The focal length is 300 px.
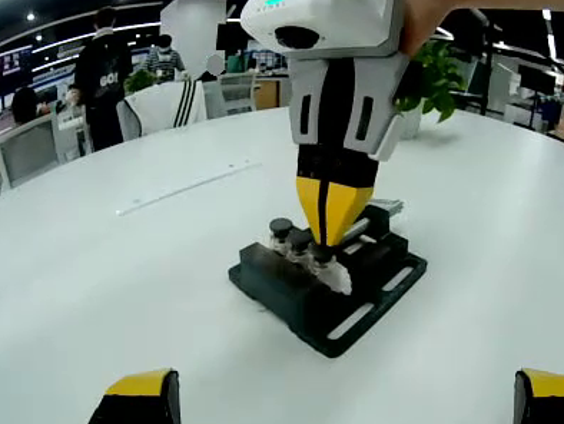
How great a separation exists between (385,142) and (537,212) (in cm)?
43.5

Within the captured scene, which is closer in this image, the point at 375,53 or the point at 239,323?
the point at 375,53

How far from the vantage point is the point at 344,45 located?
0.142 metres

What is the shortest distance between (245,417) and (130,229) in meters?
0.315

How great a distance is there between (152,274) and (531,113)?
17.234 ft

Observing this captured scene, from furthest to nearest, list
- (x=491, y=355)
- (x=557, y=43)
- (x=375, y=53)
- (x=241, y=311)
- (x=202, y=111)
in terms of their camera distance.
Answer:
(x=557, y=43) > (x=202, y=111) > (x=241, y=311) > (x=491, y=355) > (x=375, y=53)

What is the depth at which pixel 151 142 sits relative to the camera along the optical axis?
878 millimetres

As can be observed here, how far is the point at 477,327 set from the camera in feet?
0.661

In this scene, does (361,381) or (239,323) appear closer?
(361,381)

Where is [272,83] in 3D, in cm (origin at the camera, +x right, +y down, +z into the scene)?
(-22.7, -213.1, 476.7)

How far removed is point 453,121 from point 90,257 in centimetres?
141.6

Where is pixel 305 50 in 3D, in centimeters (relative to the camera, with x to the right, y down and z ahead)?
(1.0, -9.8, 16.6)

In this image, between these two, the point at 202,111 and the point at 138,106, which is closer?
the point at 138,106

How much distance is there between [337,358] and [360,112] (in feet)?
0.543

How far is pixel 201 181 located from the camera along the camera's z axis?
52.6 centimetres

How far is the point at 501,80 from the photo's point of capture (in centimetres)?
397.1

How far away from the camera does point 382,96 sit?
0.155 meters

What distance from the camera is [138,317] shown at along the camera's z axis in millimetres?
242

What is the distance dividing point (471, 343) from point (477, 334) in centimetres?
1.2

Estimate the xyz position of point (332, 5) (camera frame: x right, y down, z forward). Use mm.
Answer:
(17, -92, 111)

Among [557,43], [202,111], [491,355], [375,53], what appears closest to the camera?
[375,53]

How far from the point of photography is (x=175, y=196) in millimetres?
479

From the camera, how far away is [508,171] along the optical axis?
1.891ft
